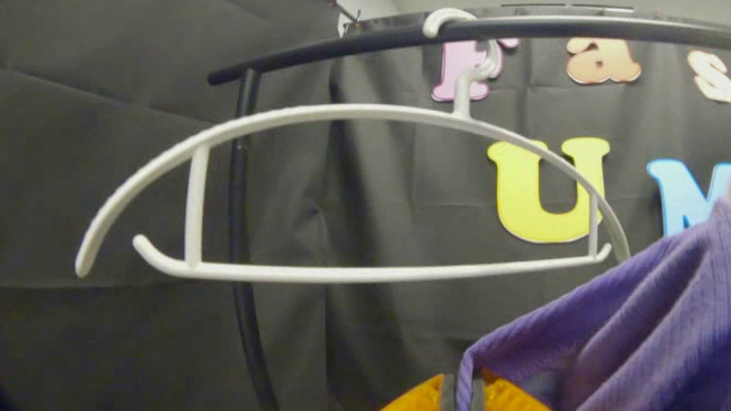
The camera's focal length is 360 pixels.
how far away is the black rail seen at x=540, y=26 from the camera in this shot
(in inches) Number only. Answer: 7.3
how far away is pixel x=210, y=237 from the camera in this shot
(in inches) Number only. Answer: 29.6
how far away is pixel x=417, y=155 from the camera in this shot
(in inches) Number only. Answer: 38.4
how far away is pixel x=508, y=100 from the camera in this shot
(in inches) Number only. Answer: 36.7
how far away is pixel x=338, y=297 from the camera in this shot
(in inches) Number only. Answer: 36.0
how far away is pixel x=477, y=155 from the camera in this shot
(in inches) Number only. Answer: 36.3
